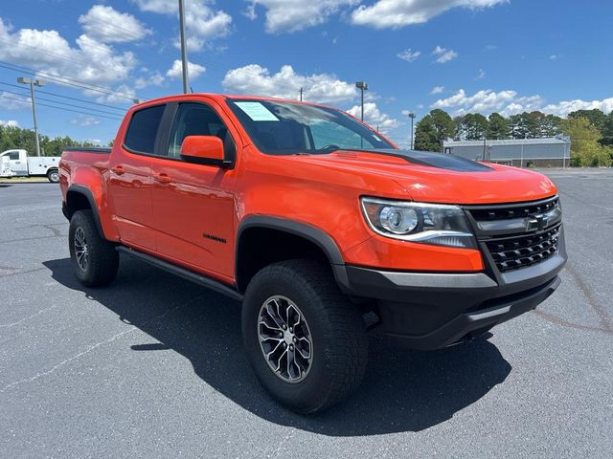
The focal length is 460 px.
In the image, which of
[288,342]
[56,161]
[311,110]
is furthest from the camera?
[56,161]

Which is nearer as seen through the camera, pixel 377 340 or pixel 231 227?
pixel 231 227

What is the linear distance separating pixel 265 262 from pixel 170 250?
1.06 meters

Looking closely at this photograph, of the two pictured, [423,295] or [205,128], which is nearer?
[423,295]

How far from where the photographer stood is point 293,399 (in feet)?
8.66

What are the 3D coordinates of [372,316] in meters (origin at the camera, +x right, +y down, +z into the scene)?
(0.40, 0.53, 2.77)

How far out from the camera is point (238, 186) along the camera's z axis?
2953mm

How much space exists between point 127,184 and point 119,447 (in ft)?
8.16

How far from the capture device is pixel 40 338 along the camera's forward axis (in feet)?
12.3

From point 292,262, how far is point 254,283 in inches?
12.1

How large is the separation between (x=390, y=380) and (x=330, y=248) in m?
1.29

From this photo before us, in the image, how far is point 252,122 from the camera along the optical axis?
10.6 feet

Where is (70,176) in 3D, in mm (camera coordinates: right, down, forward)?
(-2704, -609, 5234)

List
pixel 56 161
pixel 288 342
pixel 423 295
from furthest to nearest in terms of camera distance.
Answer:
pixel 56 161
pixel 288 342
pixel 423 295

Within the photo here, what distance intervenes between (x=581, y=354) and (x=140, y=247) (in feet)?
12.4

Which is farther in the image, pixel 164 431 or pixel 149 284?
pixel 149 284

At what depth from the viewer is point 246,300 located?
2881 mm

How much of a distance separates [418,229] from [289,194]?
786 millimetres

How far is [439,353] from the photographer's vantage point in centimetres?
354

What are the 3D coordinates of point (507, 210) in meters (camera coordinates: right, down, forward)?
(1.03, -0.10, 2.35)

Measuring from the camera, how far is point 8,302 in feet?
15.3

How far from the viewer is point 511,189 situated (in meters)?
2.44

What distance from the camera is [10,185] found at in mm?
26344
